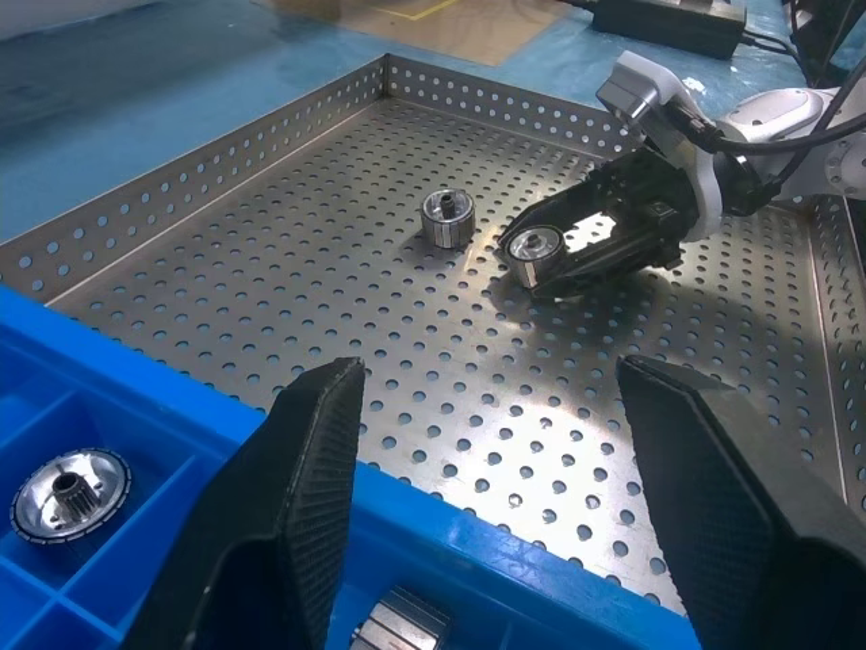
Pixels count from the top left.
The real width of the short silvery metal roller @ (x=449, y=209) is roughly 32 millimeters.
